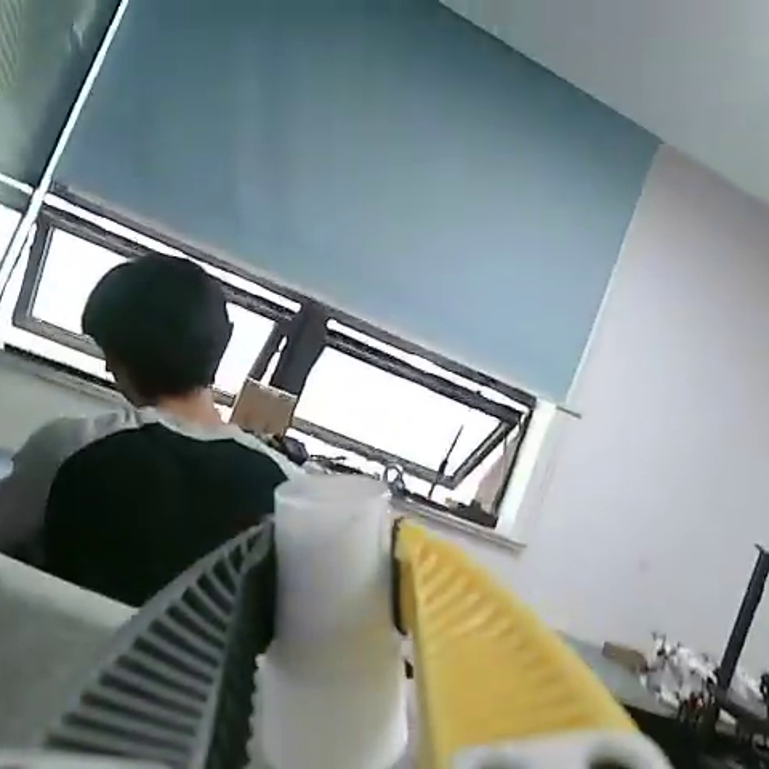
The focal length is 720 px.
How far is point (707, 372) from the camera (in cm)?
232.8
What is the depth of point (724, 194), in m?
2.336
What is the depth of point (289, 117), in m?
1.874
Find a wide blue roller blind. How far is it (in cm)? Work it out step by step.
Pixel: (362, 178)
Edges: (115, 43), (619, 252)
Size in the image = √((619 − 115)² + (252 − 43)²) = 546 px
Actual size ≈ 149.7 cm
Depth = focal length × actual size ÷ size in the image = 720 × 149.7 ÷ 546 = 197.4 cm
